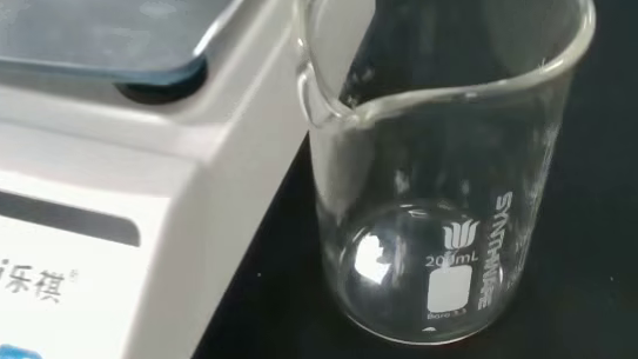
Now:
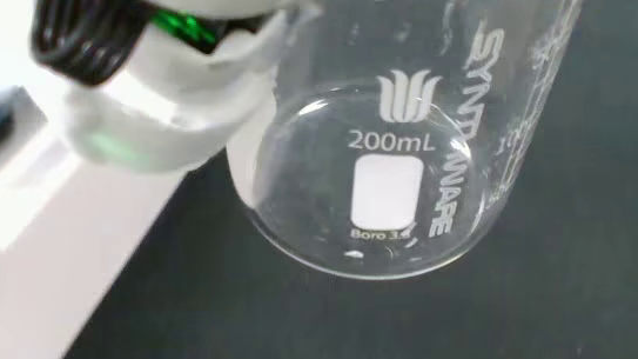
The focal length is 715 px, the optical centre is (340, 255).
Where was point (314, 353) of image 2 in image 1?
hidden
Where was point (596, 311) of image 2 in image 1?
out of view
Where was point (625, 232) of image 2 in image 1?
out of view
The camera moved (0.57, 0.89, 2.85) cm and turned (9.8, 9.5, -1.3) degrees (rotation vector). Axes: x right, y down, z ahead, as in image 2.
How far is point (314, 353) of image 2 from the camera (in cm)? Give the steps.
Same point in image 1: hidden, so can't triangulate
Depth ≈ 21.2 cm
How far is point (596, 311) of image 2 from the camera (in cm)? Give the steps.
Same point in image 1: out of view, so can't triangulate
Depth ≈ 23.8 cm
